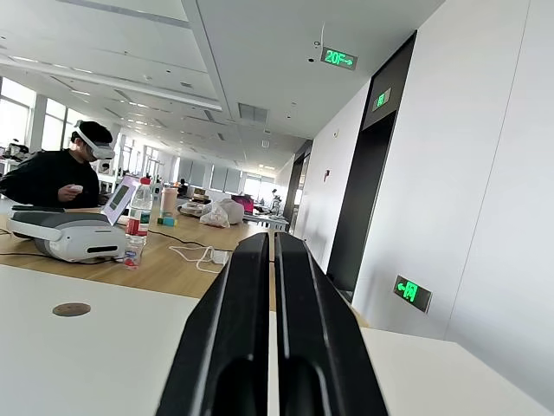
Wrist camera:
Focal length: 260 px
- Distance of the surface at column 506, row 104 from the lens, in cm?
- 114.9 cm.
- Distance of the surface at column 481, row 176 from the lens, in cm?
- 121.4 cm.
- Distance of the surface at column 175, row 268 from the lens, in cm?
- 69.0 cm.
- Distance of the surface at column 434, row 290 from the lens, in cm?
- 135.5 cm.
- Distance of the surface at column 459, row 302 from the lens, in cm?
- 119.5 cm.
